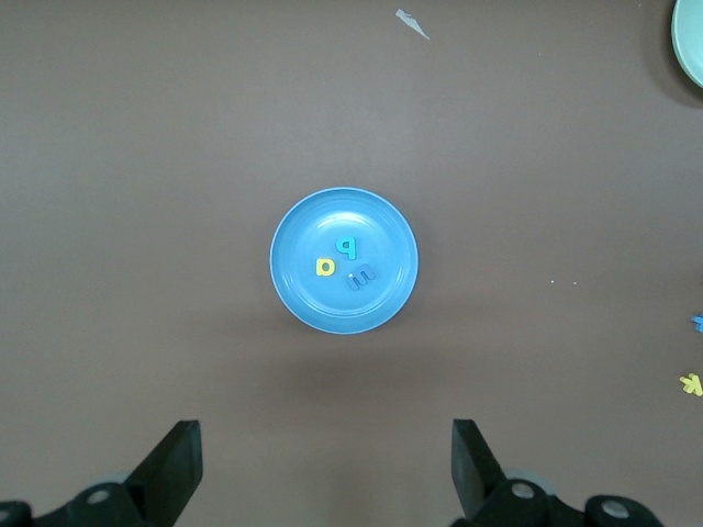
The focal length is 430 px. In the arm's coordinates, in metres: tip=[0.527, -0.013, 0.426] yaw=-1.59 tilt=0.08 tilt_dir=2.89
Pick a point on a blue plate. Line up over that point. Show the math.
Blue plate: at (343, 247)
Spot straight below the gripper: (352, 263)
Gap right in the picture ≈ -0.012 m
Gap up in the picture ≈ 0.022 m
Picture right, in the arm's axes = (cos(yaw), sin(yaw)) = (cos(-1.59), sin(-1.59)) = (-0.019, -1.000)
Picture up, in the arm's axes = (-sin(yaw), cos(yaw)) = (1.000, -0.019)
Move = gap right × picture right + gap up × picture up = -0.012 × (-0.019, -1.000) + 0.022 × (1.000, -0.019) = (0.022, 0.012) m
New position = tip + move = (0.527, -0.013) + (0.022, 0.012) = (0.549, -0.001) m
Distance to move = √(0.022² + 0.012²) = 0.025 m
Already lined up (within 0.02 m)? 0.025 ≥ 0.02, so no
